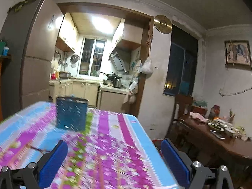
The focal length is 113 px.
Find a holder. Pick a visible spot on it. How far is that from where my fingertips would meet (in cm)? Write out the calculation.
Where the fingertips would meet: pixel (115, 141), depth ~ 12.9 cm
Holder: pixel (72, 113), depth ~ 46.7 cm
Forward = object depth - fingertip depth = 46.7 - 12.9 = 33.8 cm
Right of the fingertips ~ -18.7 cm
Down from the fingertips ~ -2.1 cm
Straight-line distance = sqrt(forward**2 + right**2 + down**2) = sqrt(33.8**2 + (-18.7)**2 + (-2.1)**2) = 38.7 cm
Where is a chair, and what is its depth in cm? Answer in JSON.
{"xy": [184, 106], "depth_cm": 178.6}
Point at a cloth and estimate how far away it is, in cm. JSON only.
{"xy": [114, 121], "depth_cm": 70.3}
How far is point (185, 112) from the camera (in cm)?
182.2
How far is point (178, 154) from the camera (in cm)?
7.9
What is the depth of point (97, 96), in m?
3.285
